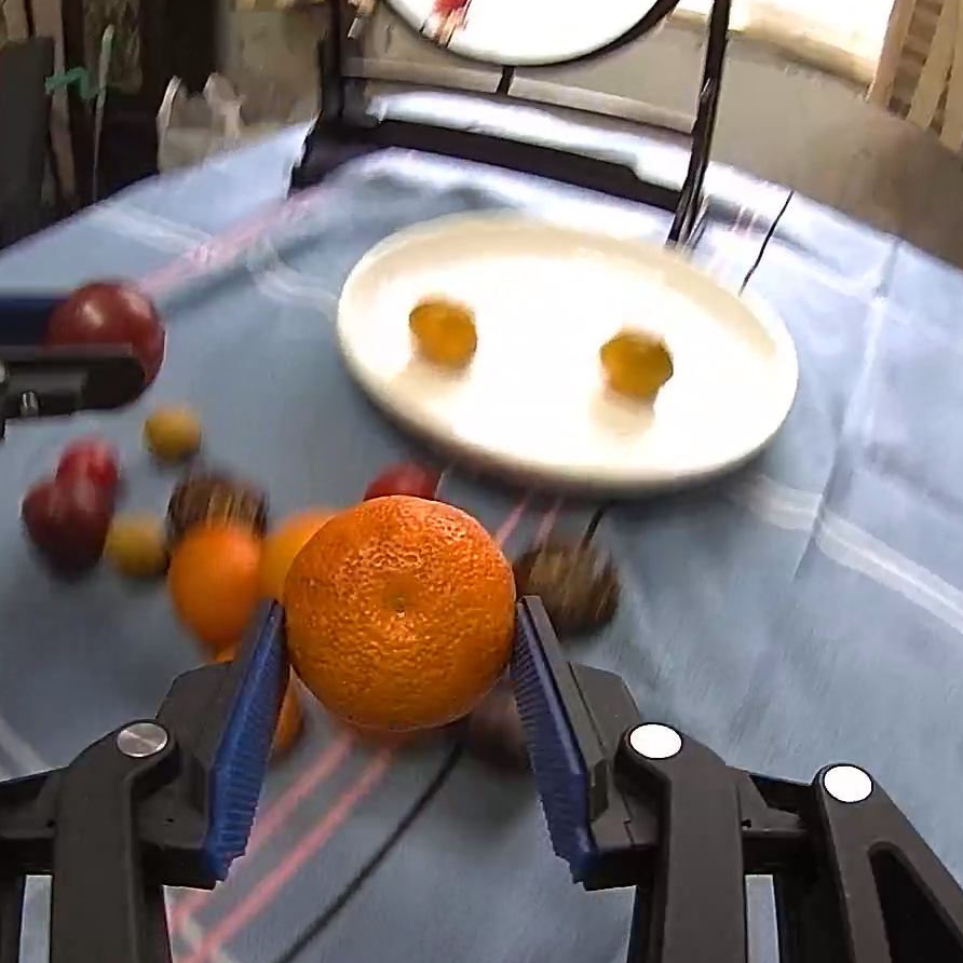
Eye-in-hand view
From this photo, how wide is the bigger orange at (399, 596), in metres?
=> I'd estimate 0.041 metres.
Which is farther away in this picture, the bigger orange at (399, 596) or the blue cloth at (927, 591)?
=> The more distant is the blue cloth.
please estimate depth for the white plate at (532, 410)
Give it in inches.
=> Estimated at 13.0 inches.
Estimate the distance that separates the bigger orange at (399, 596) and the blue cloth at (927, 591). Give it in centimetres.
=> Approximately 28.8 centimetres.
